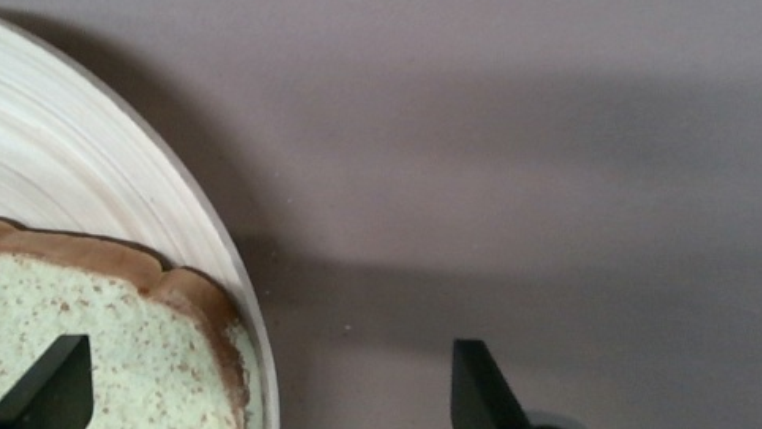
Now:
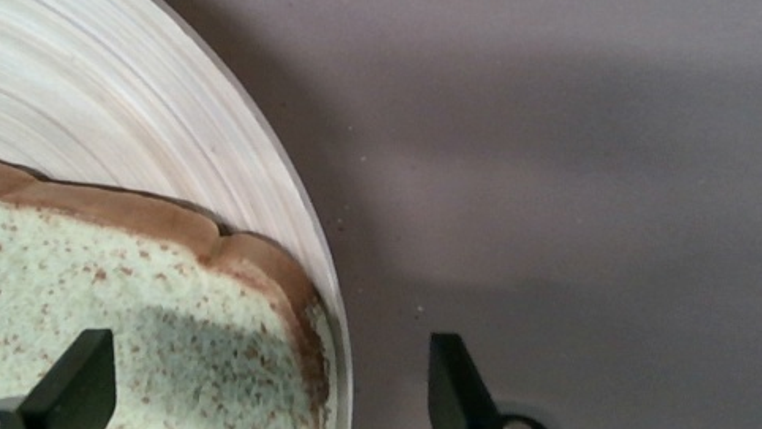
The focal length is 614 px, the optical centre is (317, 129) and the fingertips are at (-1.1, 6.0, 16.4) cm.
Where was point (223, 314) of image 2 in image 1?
[160, 335]
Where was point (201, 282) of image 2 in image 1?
[142, 310]
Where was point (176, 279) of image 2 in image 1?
[122, 308]
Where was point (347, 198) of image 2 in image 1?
[280, 233]
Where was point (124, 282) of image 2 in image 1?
[83, 312]
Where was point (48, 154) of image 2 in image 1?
[25, 207]
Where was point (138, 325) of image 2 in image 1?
[96, 347]
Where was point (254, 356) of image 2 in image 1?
[186, 369]
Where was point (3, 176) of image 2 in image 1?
out of view
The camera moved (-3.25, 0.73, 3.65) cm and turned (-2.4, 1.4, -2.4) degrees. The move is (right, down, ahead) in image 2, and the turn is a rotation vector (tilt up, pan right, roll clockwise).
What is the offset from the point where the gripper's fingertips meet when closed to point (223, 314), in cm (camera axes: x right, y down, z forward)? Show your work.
Match in image 1: (160, 335)
Lens distortion: small
Without the rotation = (160, 335) rotated by (2.4, -1.4, 2.4) degrees = (138, 301)
Shift in x = 138 − 223 = -85 px
Pixels from centre = 138 − 317 = -179 px
Depth = (focal length × move right − pixels from centre × move ahead) / shift = (614 × (-3.25) − (-179) × 3.65) / (-85) = (-1995.5 − (-653.35)) / (-85) = -1342.15 / (-85) = 15.8 cm
Right of the camera = (x − centre x) × depth / focal length = (223 − 317) × 15.8 / 614 = -2.4 cm
Down from the camera = (y − centre y) × depth / focal length = (314 − 129) × 15.8 / 614 = 4.8 cm
From the fingertips = (right, down, depth) − fingertips = (-2.4, 4.8, 15.8) − (-1.1, 6.0, 16.4) = (-1.3, -1.2, -0.6) cm
If I closed now, would that point be between the fingertips? maybe
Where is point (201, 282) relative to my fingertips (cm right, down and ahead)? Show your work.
Match in image 1: (142, 310)
Lens distortion: small
Without the rotation = (142, 310) rotated by (2.4, -1.4, 2.4) degrees = (121, 276)
Shift in x = 121 − 201 = -80 px
Pixels from centre = 121 − 317 = -196 px
Depth = (focal length × move right − pixels from centre × move ahead) / shift = (614 × (-3.25) − (-196) × 3.65) / (-80) = (-1995.5 − (-715.4)) / (-80) = -1280.1 / (-80) = 16.0 cm
Right of the camera = (x − centre x) × depth / focal length = (201 − 317) × 16.0 / 614 = -3.0 cm
Down from the camera = (y − centre y) × depth / focal length = (282 − 129) × 16.0 / 614 = 4.0 cm
From the fingertips = (right, down, depth) − fingertips = (-3.0, 4.0, 16.0) − (-1.1, 6.0, 16.4) = (-1.9, -2.0, -0.4) cm
If I closed now, would that point be between the fingertips? no
